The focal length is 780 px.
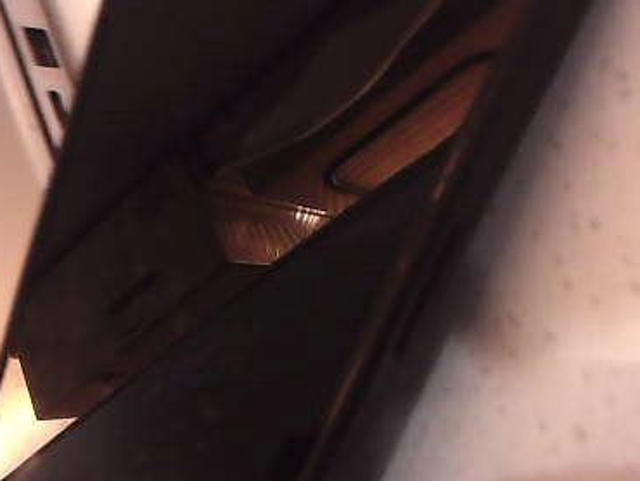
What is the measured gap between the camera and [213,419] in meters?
0.12

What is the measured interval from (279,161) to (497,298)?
0.123 feet

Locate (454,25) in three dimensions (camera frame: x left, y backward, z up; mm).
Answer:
(-16, -92, 25)

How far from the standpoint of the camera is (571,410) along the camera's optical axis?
0.10 m

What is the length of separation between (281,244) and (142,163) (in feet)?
0.11

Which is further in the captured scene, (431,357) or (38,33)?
(38,33)

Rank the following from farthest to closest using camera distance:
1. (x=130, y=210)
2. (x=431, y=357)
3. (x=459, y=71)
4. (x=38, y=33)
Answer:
(x=38, y=33) > (x=130, y=210) > (x=431, y=357) > (x=459, y=71)

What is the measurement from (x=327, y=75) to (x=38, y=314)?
0.255 ft

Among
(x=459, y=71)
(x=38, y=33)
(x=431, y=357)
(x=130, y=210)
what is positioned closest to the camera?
(x=459, y=71)

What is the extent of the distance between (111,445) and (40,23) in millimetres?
117

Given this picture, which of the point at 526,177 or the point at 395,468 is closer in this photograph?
the point at 526,177

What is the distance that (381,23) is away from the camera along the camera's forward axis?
0.10 metres

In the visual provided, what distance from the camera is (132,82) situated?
0.14 m

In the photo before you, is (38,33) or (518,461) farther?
(38,33)

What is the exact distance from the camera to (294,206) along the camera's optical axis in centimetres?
11.4

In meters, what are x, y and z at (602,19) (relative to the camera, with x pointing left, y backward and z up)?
(-0.031, -0.089, 0.024)

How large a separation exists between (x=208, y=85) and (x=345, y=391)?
54mm

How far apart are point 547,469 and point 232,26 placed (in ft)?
0.25

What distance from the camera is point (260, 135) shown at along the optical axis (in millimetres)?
119

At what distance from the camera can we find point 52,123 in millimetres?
180

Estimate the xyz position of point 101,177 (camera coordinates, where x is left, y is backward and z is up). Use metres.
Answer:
(0.039, -0.140, 0.011)

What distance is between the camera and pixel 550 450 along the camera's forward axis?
0.10 meters

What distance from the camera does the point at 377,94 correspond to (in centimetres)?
10.2
